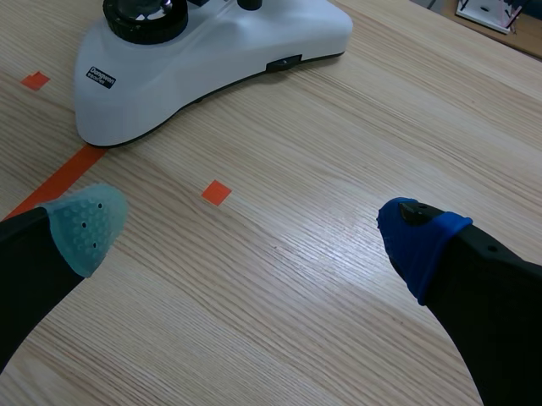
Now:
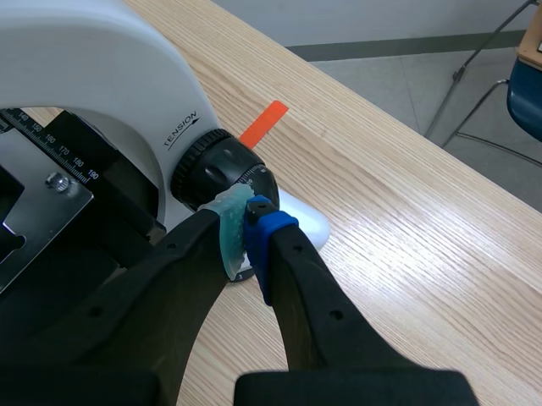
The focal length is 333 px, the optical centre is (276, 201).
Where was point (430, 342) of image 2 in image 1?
[441, 115]
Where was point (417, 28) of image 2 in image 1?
hidden
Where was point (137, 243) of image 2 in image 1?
out of view
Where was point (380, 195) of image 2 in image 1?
[378, 28]
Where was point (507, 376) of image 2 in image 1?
[501, 134]
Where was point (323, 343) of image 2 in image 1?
on the gripper
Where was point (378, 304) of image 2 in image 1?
[395, 92]
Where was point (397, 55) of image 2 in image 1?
hidden
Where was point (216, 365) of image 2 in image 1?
[271, 134]
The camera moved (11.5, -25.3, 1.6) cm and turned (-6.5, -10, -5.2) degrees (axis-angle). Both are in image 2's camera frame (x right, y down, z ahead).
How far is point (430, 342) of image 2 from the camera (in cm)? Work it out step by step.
Same point in image 1: (441, 115)
Lens distortion: small
Corrected for the turn = (441, 115) rotated by (6.5, 10, 5.2) degrees = (540, 81)
Parallax in y = 81 - 342 = -261 px
Pixels from centre = 81 - 201 = -120 px
Depth = (focal length × move down - pixels from centre × move ahead) / parallax = (333 × (-25.3) - (-120) × 1.6) / (-261) = (-8424.9 - (-192)) / (-261) = -8232.9 / (-261) = 31.5 cm
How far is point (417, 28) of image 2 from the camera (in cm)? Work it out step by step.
Same point in image 1: hidden, so can't triangulate
Depth ≈ 130.7 cm
